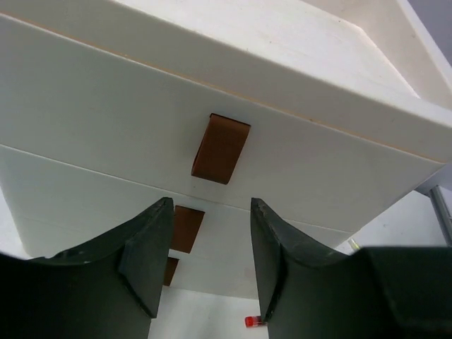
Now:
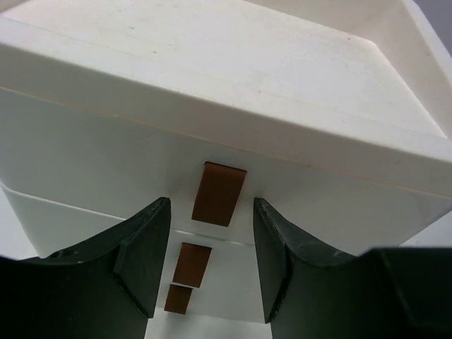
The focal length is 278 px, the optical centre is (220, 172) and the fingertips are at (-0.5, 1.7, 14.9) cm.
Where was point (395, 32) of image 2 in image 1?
[383, 17]
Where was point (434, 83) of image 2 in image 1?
[419, 61]
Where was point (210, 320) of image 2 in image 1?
[193, 296]
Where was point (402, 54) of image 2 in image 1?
[389, 36]
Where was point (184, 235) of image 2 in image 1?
[179, 197]
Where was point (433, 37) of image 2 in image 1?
[418, 23]
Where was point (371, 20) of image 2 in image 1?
[361, 5]
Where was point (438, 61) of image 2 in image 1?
[423, 42]
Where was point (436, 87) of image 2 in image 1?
[420, 65]
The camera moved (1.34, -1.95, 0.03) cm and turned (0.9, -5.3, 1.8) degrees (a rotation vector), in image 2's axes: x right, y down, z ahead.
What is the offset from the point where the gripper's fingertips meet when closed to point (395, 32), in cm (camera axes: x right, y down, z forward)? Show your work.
In image 1: (383, 17)
Lens distortion: small
Without the rotation = (383, 17) rotated by (-0.9, 5.3, -1.8) degrees = (413, 8)
Disparity in y = 8 - 32 = -24 px
Pixels from centre = 8 - 172 = -164 px
Depth = (focal length * move down - pixels from centre * move ahead) / disparity = (278 * (-1.95) - (-164) * 0.03) / (-24) = (-542.1 - (-4.92)) / (-24) = -537.18 / (-24) = 22.4 cm
Right of the camera ~ 14.3 cm
Down from the camera ~ -11.4 cm
Offset = (right, down, depth) - fingertips = (14.3, -11.4, 22.4) - (-0.5, 1.7, 14.9) = (14.8, -13.1, 7.5) cm
If I closed now, would that point be between the fingertips? no
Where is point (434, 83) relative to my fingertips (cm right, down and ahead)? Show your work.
In image 1: (419, 61)
Lens distortion: small
Without the rotation = (419, 61) rotated by (-0.9, 5.3, -1.8) degrees = (455, 51)
Disparity in y = 51 - 83 = -32 px
Pixels from centre = 51 - 172 = -121 px
Depth = (focal length * move down - pixels from centre * move ahead) / disparity = (278 * (-1.95) - (-121) * 0.03) / (-32) = (-542.1 - (-3.63)) / (-32) = -538.47 / (-32) = 16.8 cm
Right of the camera ~ 13.1 cm
Down from the camera ~ -5.4 cm
Offset = (right, down, depth) - fingertips = (13.1, -5.4, 16.8) - (-0.5, 1.7, 14.9) = (13.6, -7.1, 1.9) cm
If I closed now, would that point be between the fingertips? no
